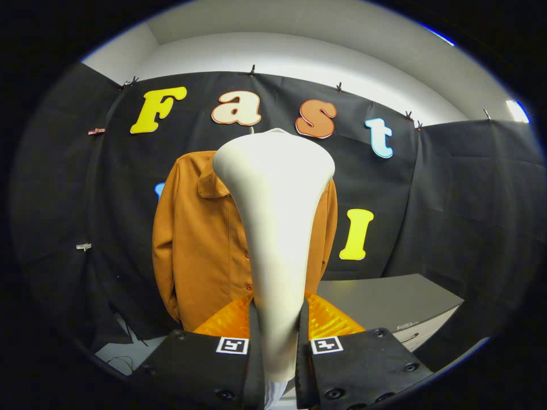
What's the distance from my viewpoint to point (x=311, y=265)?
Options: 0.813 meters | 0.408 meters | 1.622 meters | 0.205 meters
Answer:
0.408 meters
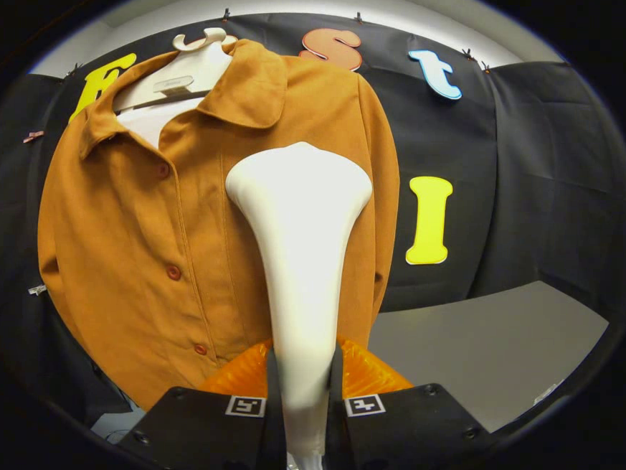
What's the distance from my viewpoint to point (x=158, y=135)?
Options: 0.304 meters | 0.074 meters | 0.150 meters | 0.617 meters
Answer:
0.150 meters
